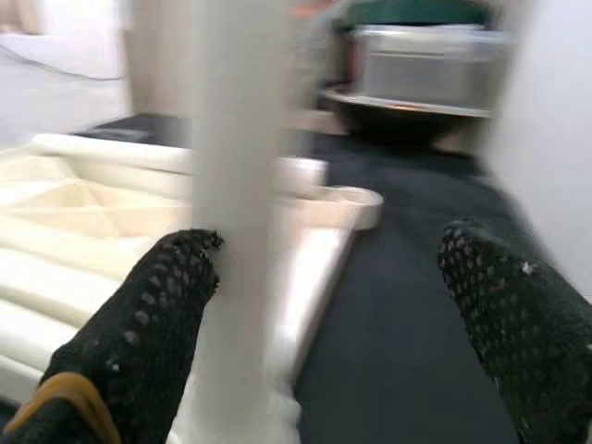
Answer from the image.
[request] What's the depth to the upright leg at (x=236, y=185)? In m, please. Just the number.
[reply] 0.100
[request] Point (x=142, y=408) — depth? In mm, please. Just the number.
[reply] 60
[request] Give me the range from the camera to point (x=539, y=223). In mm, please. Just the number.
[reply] 473
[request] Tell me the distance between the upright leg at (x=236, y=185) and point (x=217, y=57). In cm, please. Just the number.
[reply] 3.2
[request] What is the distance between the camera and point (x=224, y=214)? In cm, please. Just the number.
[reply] 10.1
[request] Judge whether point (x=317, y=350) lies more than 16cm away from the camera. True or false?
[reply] True.
